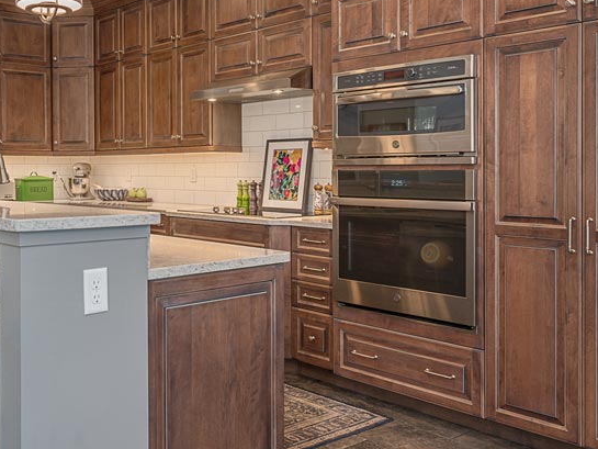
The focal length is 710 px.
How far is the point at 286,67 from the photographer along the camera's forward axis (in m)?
4.49

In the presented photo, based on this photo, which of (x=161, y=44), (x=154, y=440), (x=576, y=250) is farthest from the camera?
(x=161, y=44)

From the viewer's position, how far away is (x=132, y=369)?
6.40 feet

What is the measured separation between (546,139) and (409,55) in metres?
0.80

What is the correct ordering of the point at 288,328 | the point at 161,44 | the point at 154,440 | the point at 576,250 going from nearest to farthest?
the point at 154,440, the point at 576,250, the point at 288,328, the point at 161,44

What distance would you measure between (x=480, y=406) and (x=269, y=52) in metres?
2.56

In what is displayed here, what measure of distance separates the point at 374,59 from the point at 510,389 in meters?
1.67

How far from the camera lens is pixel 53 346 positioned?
1.77 metres

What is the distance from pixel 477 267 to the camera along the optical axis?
3.22 meters

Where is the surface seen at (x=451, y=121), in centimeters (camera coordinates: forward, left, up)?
(326, -68, 47)

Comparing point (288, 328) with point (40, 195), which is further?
point (40, 195)

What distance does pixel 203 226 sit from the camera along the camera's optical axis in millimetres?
4741

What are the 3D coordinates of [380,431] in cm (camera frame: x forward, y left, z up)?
(331, -36, -95)

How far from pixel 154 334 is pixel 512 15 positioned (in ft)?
6.76

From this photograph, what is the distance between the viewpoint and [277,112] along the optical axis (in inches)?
200

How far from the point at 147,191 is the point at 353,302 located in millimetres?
3158

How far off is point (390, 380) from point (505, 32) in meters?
1.72

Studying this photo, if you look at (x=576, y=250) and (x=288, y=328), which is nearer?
(x=576, y=250)

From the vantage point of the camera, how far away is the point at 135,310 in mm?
1947

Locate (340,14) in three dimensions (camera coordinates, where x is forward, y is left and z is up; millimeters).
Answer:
(3705, -213, 1095)

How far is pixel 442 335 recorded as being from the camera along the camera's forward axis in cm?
336

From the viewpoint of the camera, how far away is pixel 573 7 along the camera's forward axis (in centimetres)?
288

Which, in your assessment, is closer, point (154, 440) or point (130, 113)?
point (154, 440)
